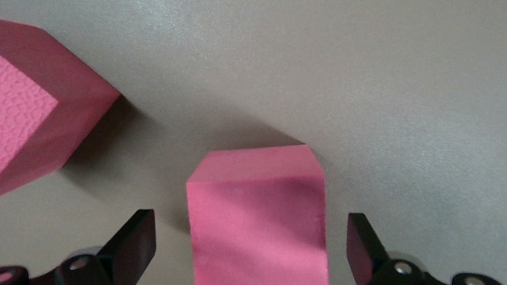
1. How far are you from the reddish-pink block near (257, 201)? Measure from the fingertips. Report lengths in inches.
approx. 1.3 in
